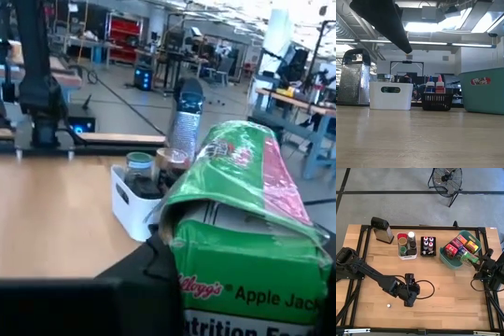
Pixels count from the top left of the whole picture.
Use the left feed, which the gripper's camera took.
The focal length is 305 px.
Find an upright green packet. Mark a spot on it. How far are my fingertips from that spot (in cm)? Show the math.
Where the fingertips would meet: pixel (240, 217), depth ≈ 10.9 cm
Upright green packet: pixel (243, 233), depth ≈ 6.8 cm
Ahead = object depth − fingertip depth = 6.8 − 10.9 = -4.1 cm
Right of the fingertips ≈ -0.3 cm
Down from the fingertips ≈ -0.3 cm
Total distance = √(ahead² + right² + down²) = √((-4.1)² + (-0.3)² + (-0.3)²) = 4.1 cm
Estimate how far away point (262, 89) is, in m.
4.211
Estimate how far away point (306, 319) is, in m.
0.065
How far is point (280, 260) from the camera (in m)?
0.063
